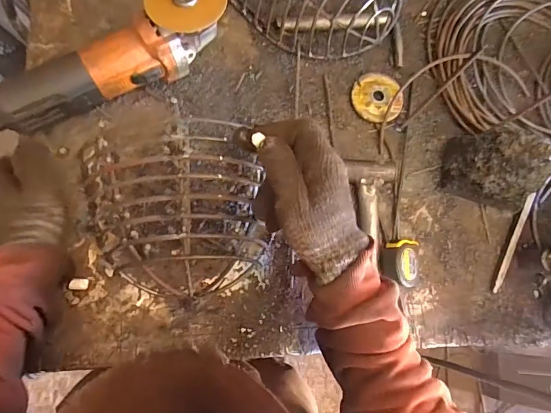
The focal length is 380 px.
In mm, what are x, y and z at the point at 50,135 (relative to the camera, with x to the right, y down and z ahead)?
(-281, -88, 479)

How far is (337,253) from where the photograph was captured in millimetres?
329

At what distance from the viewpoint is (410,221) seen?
0.522 m

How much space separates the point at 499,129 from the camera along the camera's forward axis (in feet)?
1.530

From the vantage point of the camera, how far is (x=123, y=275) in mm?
454

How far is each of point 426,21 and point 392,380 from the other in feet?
1.618

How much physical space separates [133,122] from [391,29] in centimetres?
38.0

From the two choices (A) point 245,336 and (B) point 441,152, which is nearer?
(A) point 245,336

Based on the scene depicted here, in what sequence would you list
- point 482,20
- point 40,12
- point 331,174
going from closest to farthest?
point 331,174
point 40,12
point 482,20

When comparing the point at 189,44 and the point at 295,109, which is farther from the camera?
the point at 295,109

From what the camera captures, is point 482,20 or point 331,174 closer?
point 331,174

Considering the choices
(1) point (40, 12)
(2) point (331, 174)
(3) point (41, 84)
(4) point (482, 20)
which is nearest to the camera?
(2) point (331, 174)

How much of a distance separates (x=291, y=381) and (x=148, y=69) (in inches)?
16.96

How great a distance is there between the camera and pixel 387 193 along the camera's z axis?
527 millimetres

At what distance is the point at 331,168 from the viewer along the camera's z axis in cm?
32.6

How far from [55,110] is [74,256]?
0.170 meters

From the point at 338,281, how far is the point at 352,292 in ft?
0.053

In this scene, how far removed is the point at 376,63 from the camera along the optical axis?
21.74 inches

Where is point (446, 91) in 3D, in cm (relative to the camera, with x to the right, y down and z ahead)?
(24.2, -16.3, 54.3)

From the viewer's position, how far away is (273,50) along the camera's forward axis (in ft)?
1.751

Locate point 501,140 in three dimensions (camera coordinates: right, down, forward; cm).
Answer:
(26.3, -7.7, 44.6)

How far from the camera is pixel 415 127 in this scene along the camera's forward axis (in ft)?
1.788

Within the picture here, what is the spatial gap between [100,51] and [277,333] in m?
0.388
